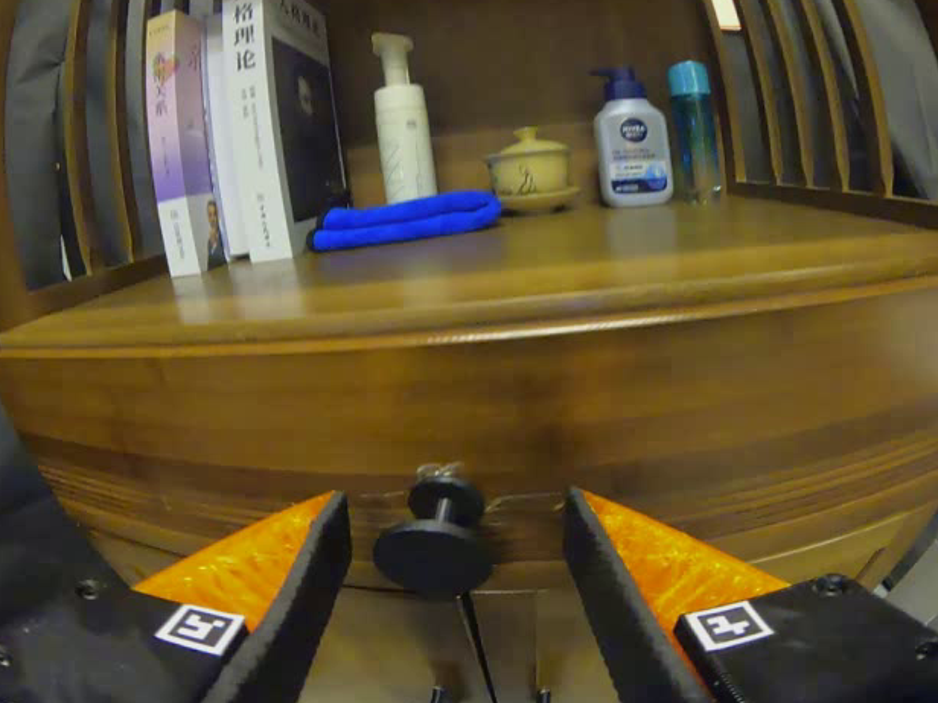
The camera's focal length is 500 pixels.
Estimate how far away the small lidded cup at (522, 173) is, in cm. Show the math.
True size ≈ 7.1 cm
Opposite edges: (488, 183), (569, 161)
Apparent size = √((569 - 488)² + (183 - 161)²) = 84 px
Distance from the camera = focal length · true size / apparent size = 500 · 7.1 / 84 = 42.3 cm
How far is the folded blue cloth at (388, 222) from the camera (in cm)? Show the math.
True size ≈ 13.4 cm
Opposite edges: (312, 233), (501, 207)
Apparent size = √((501 - 312)² + (233 - 207)²) = 191 px
Distance from the camera = focal length · true size / apparent size = 500 · 13.4 / 191 = 35.1 cm
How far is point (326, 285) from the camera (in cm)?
22.0
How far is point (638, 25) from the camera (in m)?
0.420
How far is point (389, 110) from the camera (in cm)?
37.8
